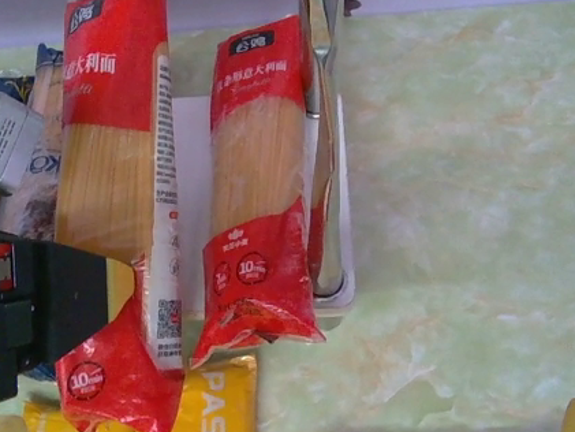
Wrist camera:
Of the surface at (357, 196) and the surface at (302, 353), the shallower in depth is the surface at (302, 353).
Measured from the camera, the surface at (508, 327) is 39.8cm away.
By my estimate, the surface at (55, 343) is 24.8cm from the camera.
The camera sees the surface at (436, 414) at a depth of 36.8cm.
The surface at (238, 250) is at a depth of 32.1cm.
